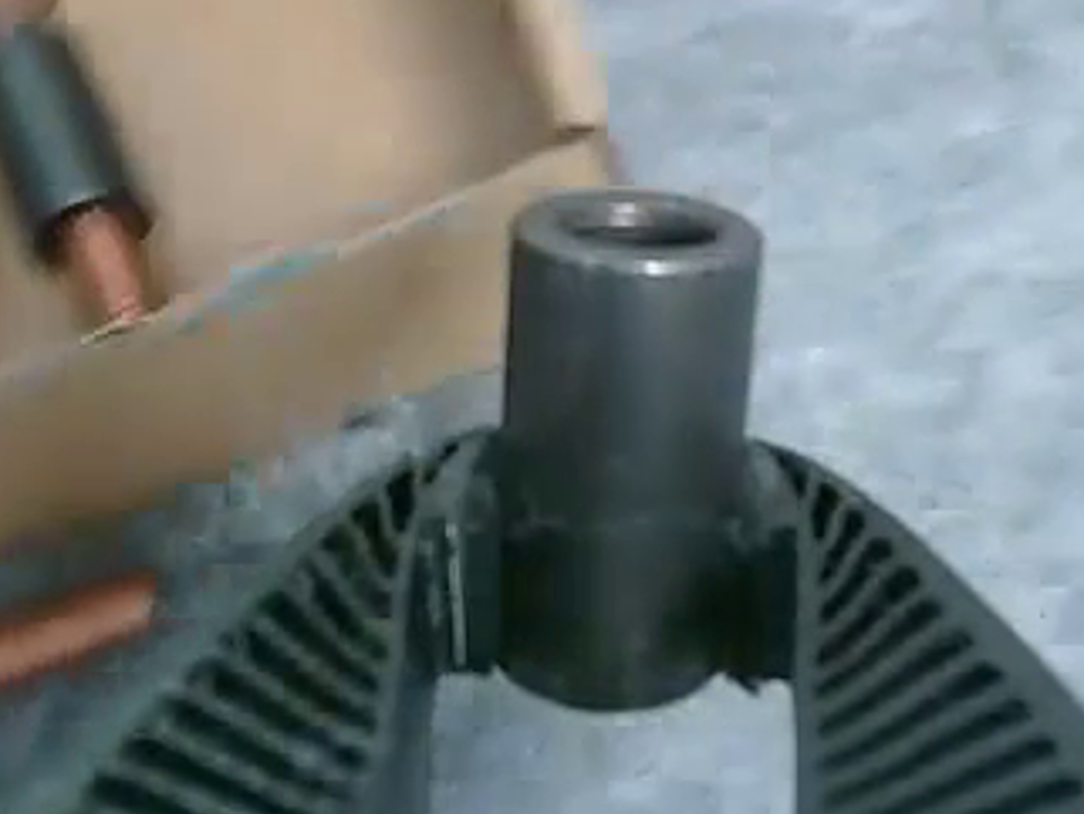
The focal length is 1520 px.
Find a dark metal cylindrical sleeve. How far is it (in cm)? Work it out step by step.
Pixel: (619, 457)
Edges: (613, 708), (630, 195)
Size in the image = sqrt((630 - 613)**2 + (708 - 195)**2) = 513 px
True size ~ 3.9 cm
Depth = focal length * true size / size in the image = 1520 * 3.9 / 513 = 11.6 cm
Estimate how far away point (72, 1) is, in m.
0.252
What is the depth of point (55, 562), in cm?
21.1
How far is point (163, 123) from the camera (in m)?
0.239
